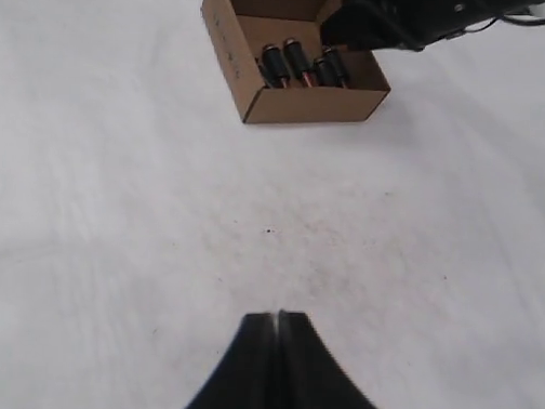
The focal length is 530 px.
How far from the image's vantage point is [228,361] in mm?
92

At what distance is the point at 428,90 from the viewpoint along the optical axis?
628 mm

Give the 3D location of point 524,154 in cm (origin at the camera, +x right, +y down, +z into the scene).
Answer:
(29.6, -5.9, 63.1)

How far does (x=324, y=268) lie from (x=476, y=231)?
0.185 meters

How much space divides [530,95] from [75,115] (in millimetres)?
575

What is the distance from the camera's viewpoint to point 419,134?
578 mm

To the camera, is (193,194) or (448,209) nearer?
(193,194)

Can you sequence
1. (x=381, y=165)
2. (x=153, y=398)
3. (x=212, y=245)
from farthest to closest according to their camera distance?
1. (x=381, y=165)
2. (x=212, y=245)
3. (x=153, y=398)

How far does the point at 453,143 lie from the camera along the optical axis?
23.32 inches

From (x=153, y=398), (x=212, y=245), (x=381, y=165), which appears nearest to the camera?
(x=153, y=398)

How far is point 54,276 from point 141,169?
0.109m

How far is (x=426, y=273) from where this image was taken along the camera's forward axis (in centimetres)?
47.9

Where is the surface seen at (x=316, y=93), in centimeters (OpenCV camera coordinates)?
(4.0, -10.2, 48.8)

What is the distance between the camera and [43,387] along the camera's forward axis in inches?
12.51

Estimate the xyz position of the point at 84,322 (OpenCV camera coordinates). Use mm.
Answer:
(-120, 76, 345)

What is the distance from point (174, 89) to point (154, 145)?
6.9 centimetres

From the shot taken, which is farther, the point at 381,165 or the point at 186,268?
the point at 381,165

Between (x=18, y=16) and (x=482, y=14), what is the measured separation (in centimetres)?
37.8

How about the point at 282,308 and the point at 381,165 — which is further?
the point at 381,165

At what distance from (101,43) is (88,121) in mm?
89

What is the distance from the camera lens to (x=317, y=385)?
3.32 inches

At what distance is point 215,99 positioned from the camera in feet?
1.616

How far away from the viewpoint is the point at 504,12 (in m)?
0.412
